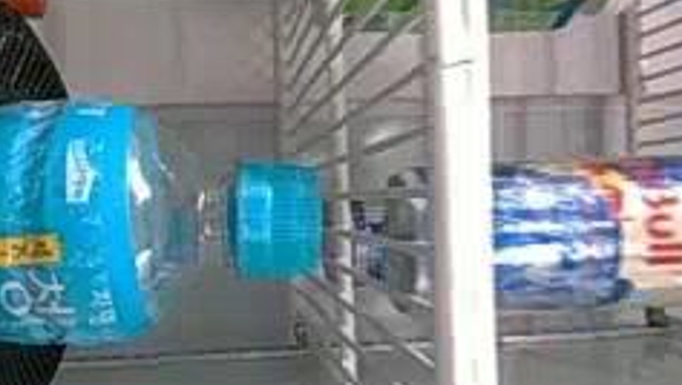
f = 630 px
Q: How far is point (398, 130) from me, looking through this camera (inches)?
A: 20.1
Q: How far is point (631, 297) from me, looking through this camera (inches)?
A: 8.5
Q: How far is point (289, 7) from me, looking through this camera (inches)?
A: 18.7
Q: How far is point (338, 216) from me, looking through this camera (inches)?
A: 12.7
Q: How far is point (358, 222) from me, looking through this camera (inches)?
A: 13.1
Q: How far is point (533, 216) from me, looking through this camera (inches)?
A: 8.0
